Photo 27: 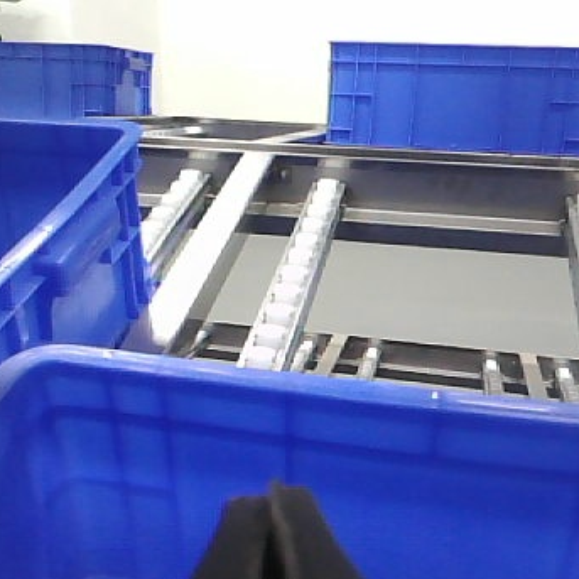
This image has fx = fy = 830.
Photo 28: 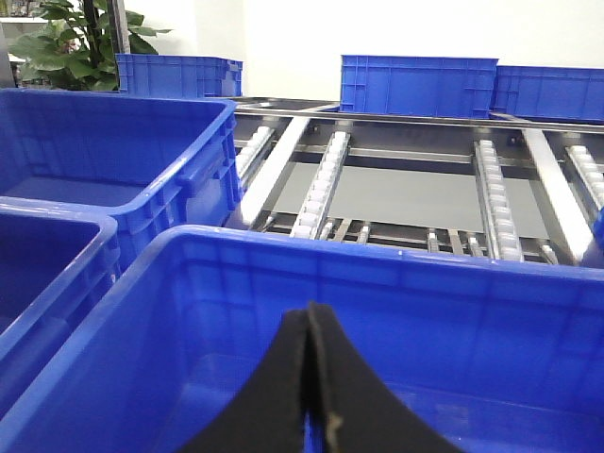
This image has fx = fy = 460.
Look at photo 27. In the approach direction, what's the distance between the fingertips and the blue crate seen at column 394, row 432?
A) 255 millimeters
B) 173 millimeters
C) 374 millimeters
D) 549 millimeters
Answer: A
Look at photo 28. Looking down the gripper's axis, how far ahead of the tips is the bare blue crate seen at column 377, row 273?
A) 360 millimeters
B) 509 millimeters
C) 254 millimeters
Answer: C
